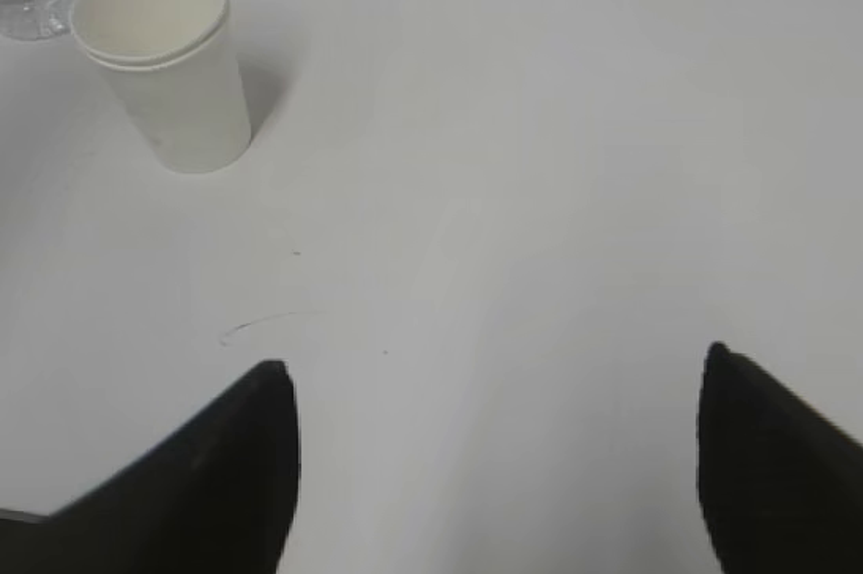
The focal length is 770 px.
1. how far to the cup from the fingertips
I need it in centimeters. A rough figure will do. Number only.
34
